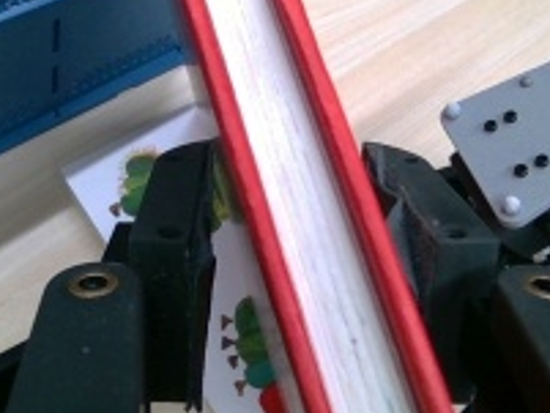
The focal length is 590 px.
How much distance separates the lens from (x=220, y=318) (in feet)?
0.932

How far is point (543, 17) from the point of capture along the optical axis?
1.516ft

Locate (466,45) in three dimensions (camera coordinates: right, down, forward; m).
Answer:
(0.135, -0.115, 0.423)

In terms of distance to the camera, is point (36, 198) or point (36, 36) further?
point (36, 198)

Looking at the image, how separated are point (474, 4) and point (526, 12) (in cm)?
4.8

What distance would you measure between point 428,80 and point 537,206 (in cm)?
21.7

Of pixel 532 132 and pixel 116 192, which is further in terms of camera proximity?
pixel 116 192

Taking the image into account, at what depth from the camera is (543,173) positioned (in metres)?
0.202

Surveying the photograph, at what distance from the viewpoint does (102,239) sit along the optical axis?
0.290 m

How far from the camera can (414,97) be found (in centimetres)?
39.0

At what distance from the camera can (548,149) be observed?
20.5 cm

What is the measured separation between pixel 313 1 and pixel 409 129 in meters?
0.107

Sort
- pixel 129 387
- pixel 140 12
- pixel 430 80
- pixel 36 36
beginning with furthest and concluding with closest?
pixel 430 80 > pixel 140 12 > pixel 36 36 > pixel 129 387

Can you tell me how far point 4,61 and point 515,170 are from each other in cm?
20.0

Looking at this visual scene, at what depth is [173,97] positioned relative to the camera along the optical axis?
0.331 meters

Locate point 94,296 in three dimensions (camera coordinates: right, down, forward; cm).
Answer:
(-2.1, 1.1, 7.0)

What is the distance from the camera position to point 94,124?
12.18 inches
